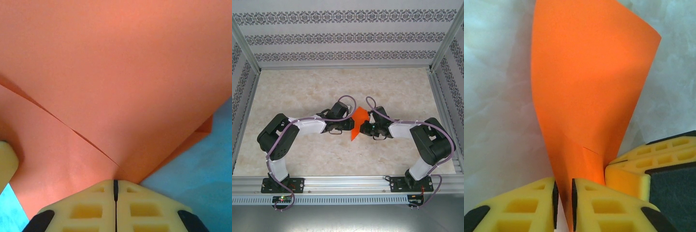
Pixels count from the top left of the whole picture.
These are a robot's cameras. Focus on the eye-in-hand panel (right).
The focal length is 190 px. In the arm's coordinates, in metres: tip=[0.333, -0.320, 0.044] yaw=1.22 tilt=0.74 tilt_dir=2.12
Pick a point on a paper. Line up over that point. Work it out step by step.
Paper: at (586, 87)
Going straight down, the gripper lands at: (543, 176)
Gap right in the image: about 0.028 m
Gap up in the image: about 0.059 m
Image right, in the arm's axes = (cos(yaw), sin(yaw)) = (cos(1.22), sin(1.22)) = (0.344, 0.939)
Image up, in the arm's axes = (-sin(yaw), cos(yaw)) = (-0.939, 0.344)
Move = gap right * image right + gap up * image up = 0.028 * (0.344, 0.939) + 0.059 * (-0.939, 0.344) = (-0.046, 0.047) m
Goal = tip + move = (0.333, -0.320) + (-0.046, 0.047) = (0.287, -0.273) m
Length of the move = sqrt((-0.046)^2 + 0.047^2) = 0.066 m
Already lined up (within 0.02 m)? 0.066 >= 0.02, so no
